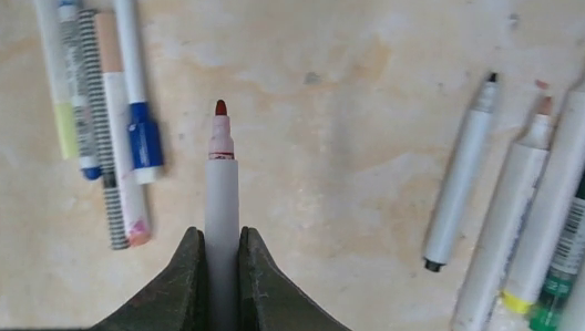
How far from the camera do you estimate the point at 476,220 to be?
0.711 feet

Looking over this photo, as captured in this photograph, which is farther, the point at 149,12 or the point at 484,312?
the point at 149,12

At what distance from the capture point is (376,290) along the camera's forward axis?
0.230m

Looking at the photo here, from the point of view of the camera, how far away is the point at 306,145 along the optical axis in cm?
23.0

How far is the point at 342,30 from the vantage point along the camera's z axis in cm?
22.0

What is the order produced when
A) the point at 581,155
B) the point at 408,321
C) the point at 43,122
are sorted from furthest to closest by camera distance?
the point at 43,122 → the point at 408,321 → the point at 581,155

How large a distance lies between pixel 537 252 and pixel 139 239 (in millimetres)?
187

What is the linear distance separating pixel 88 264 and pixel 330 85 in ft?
0.563

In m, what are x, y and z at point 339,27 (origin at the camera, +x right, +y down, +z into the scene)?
(0.021, -0.062, 0.220)

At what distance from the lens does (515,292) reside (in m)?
0.209

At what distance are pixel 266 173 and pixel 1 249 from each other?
0.183 m

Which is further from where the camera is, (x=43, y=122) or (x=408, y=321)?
(x=43, y=122)

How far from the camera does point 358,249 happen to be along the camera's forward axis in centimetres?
23.0

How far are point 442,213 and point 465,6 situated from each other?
0.088 metres

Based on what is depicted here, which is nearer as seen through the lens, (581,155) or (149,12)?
(581,155)

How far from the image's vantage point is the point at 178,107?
0.797 feet

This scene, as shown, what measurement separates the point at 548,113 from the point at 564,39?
29 mm

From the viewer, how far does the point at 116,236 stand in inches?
9.91

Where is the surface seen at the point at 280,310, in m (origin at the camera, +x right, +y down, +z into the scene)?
(-0.002, 0.026, 0.086)

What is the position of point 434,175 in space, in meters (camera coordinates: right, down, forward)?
(0.062, 0.005, 0.219)

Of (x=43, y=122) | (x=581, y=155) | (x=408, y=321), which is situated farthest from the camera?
(x=43, y=122)

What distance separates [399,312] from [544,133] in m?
0.100

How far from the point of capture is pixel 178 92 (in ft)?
0.794
